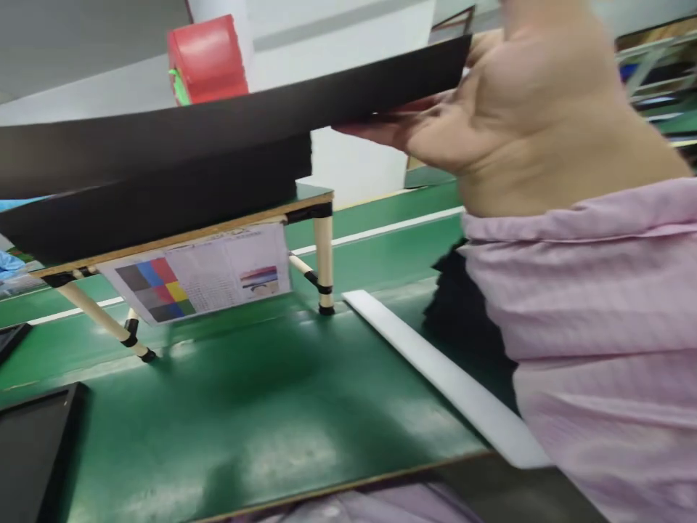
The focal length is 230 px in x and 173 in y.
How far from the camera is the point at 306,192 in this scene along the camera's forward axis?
40.3 centimetres

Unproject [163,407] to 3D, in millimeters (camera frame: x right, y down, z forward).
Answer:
(-354, 433, 385)

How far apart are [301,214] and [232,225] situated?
0.112 meters

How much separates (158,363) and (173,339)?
11.8cm

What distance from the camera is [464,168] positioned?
0.208 m

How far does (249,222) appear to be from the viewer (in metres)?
0.329

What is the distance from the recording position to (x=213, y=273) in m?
0.349

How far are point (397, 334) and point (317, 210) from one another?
0.379 m

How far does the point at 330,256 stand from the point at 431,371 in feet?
0.994

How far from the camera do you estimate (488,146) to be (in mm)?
197

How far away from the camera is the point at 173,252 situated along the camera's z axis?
0.282 m

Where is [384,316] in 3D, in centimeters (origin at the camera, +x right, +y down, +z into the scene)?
(6.7, 15.8, 62.0)

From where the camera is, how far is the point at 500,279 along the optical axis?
226 millimetres

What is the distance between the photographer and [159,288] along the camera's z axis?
12.14 inches

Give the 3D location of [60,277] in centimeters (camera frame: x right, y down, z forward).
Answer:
(-41.1, 4.0, 19.5)

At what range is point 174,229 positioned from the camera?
0.268 metres
